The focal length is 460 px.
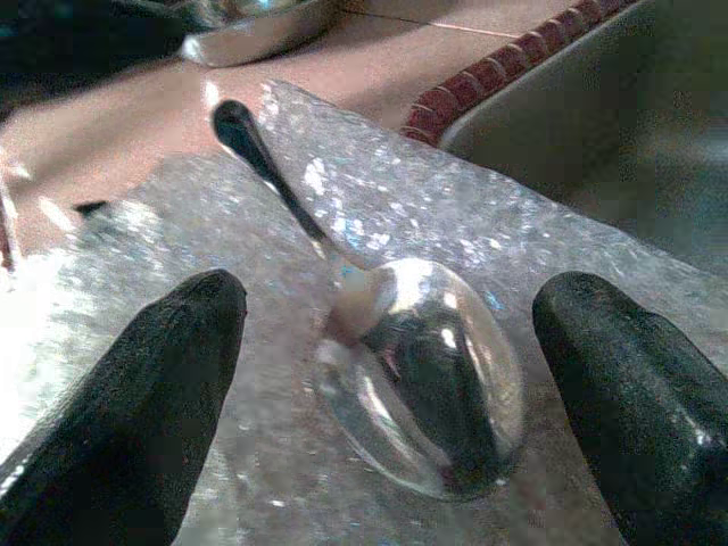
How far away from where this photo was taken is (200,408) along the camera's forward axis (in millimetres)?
74

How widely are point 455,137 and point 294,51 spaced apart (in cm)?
16.7

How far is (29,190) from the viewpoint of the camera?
0.889ft

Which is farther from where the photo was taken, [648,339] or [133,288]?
[133,288]

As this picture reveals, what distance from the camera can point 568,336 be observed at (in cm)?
8.3

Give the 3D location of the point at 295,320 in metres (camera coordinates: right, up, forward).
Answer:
(-0.018, -0.014, 0.125)

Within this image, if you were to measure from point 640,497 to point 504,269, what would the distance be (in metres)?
0.059

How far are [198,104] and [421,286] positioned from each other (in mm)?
260

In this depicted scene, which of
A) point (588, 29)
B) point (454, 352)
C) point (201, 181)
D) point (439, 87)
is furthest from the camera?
point (588, 29)

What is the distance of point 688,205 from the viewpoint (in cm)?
34.3

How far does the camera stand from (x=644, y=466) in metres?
0.063

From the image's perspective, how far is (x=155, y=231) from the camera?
0.168 m

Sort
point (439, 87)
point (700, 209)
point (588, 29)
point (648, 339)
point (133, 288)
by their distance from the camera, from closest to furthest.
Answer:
point (648, 339), point (133, 288), point (439, 87), point (588, 29), point (700, 209)

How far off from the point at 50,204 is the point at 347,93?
0.587 ft

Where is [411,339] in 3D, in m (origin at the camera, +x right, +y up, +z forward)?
(0.011, -0.016, 0.099)

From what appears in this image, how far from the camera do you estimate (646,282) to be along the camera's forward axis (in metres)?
0.101

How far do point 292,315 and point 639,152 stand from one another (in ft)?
1.173

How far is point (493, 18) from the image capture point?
29.5 centimetres

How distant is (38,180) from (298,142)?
20.5cm

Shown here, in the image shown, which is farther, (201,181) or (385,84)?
(385,84)

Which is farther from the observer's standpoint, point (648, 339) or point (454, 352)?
point (454, 352)

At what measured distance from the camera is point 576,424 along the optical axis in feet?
0.266

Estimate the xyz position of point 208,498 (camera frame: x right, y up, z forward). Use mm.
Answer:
(-33, -49, 96)
